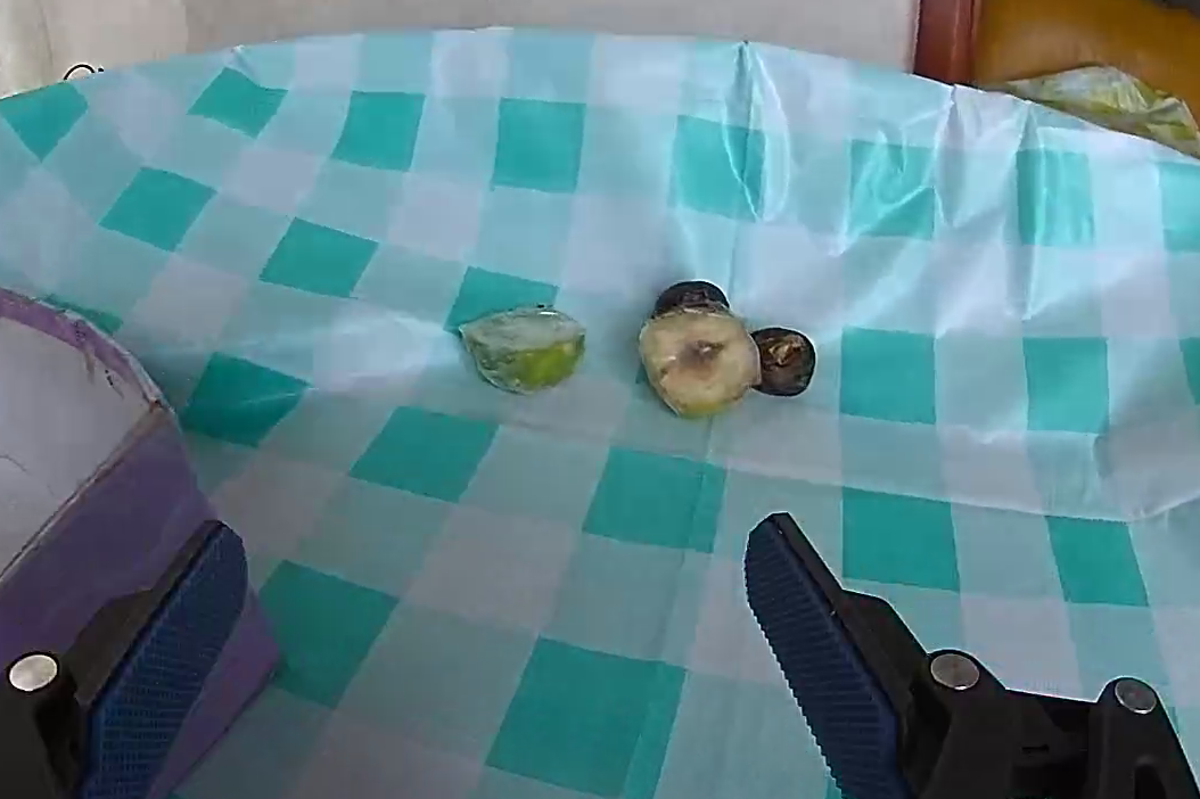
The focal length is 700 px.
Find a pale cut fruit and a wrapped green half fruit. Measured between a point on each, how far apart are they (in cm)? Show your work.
Pale cut fruit: at (698, 364), depth ≈ 34.6 cm
Wrapped green half fruit: at (522, 347), depth ≈ 35.0 cm
Offset in the image plane ≈ 9.0 cm
Depth offset = 35.0 - 34.6 = 0.4 cm
Straight-line distance = sqrt(offset in the image plane^2 + depth offset^2) = sqrt(9.0^2 + 0.4^2) = 9.0 cm
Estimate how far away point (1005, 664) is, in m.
0.203
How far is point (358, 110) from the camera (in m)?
0.464
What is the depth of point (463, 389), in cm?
37.6
